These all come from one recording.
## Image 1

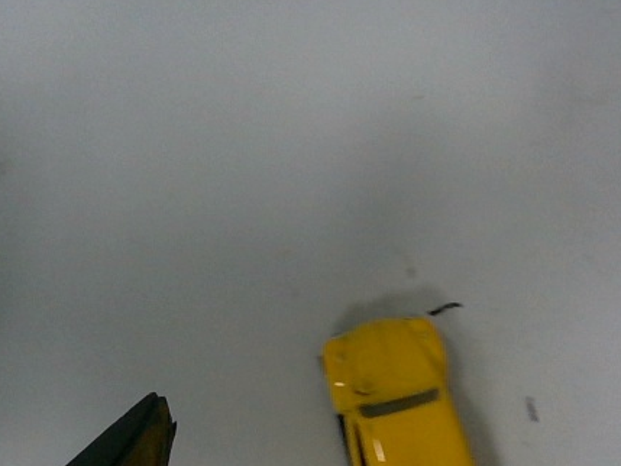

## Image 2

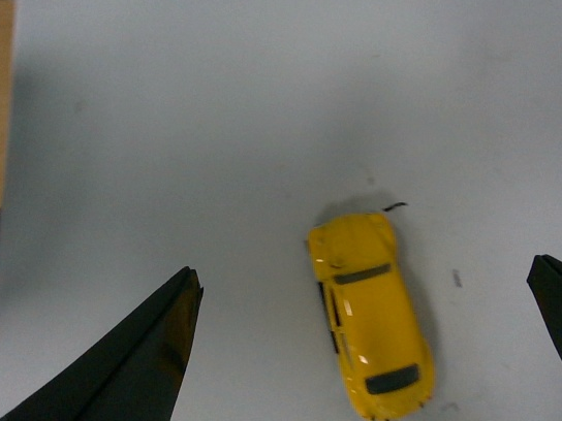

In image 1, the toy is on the right.
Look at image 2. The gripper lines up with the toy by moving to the right.
